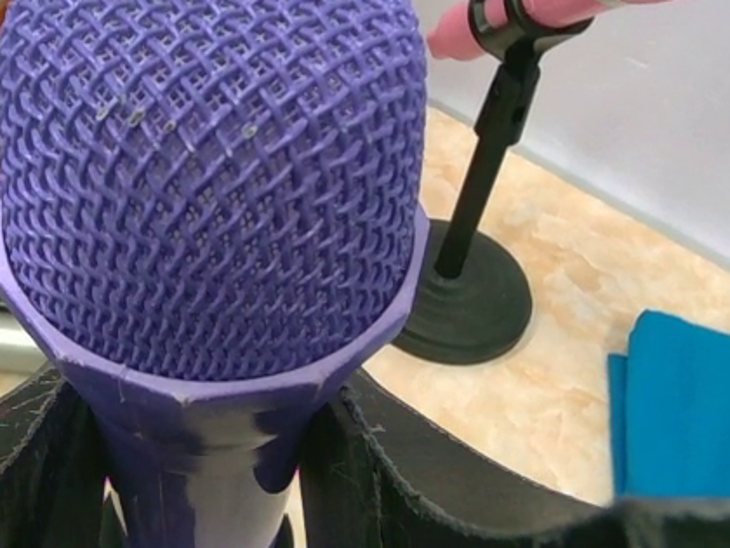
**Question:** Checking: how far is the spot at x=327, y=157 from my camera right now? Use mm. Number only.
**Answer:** 75

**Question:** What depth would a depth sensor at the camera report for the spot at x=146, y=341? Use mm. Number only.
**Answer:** 79

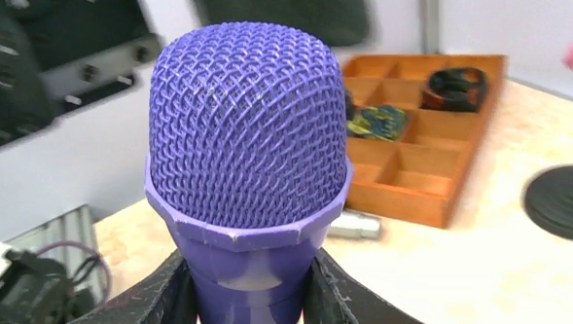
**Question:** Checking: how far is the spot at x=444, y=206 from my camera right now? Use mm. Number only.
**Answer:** 476

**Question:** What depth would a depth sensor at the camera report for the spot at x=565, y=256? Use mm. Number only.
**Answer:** 432

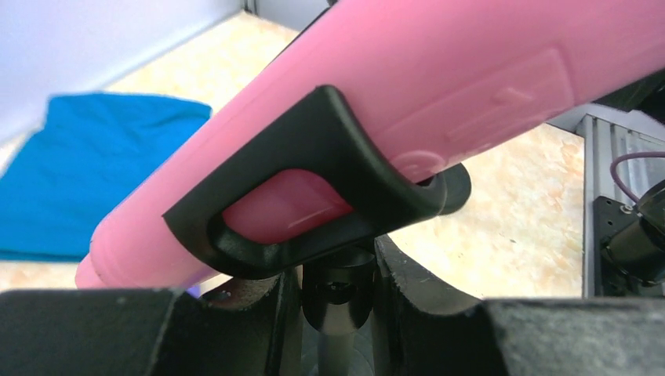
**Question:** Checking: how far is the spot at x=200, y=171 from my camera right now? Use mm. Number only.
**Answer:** 63

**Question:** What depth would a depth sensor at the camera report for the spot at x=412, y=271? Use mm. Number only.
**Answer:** 95

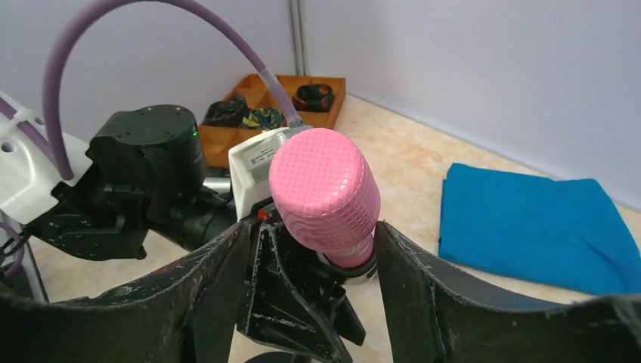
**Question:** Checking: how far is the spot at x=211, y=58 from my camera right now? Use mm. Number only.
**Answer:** 760

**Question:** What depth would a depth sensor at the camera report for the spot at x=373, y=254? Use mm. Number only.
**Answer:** 200

